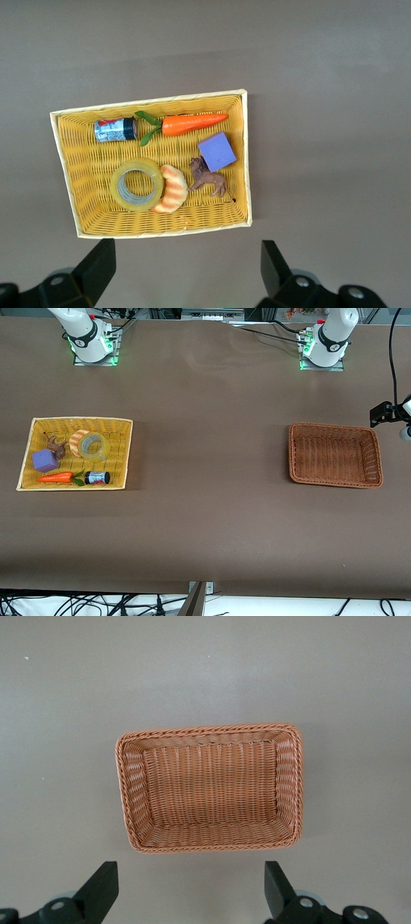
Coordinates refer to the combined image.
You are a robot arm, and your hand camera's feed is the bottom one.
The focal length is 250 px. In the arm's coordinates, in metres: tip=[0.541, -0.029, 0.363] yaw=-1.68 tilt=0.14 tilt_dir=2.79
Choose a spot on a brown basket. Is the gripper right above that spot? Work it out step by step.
Brown basket: pixel (128, 802)
Spot straight below the gripper: (208, 763)
Error right in the image ≈ -0.152 m
Error up in the image ≈ -0.062 m
Image right, in the arm's axes = (cos(yaw), sin(yaw)) = (cos(-1.68), sin(-1.68)) = (-0.109, -0.994)
Image up, in the arm's axes = (-sin(yaw), cos(yaw)) = (0.994, -0.109)
Move = error right × image right + error up × image up = -0.152 × (-0.109, -0.994) + (-0.062) × (0.994, -0.109) = (-0.045, 0.158) m
Target = tip + move = (0.541, -0.029) + (-0.045, 0.158) = (0.496, 0.129) m
Length of the move = √((-0.045)² + 0.158²) = 0.164 m
Lined up (within 0.02 m)? 0.164 ≥ 0.02, so no
